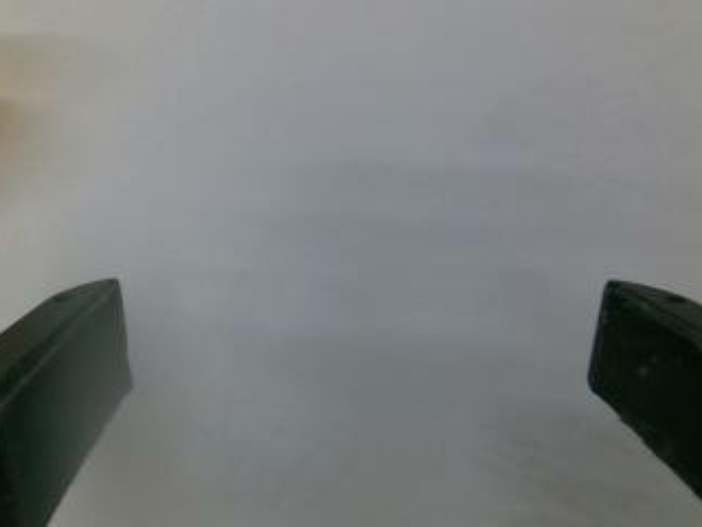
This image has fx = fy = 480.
range to the point at x=102, y=231: 16.1cm
depth of the point at x=369, y=378: 13.1cm
true distance the point at x=161, y=189 to the point at x=352, y=187: 7.0cm
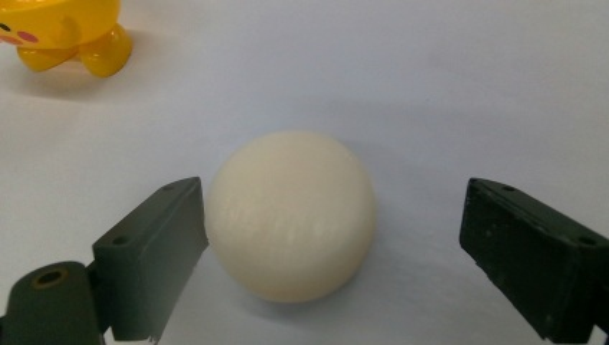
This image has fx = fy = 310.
range to the point at x=513, y=101: 16.6cm
depth of the point at x=282, y=151: 12.4cm
true distance the point at x=601, y=107 to the point at x=513, y=101: 4.0cm
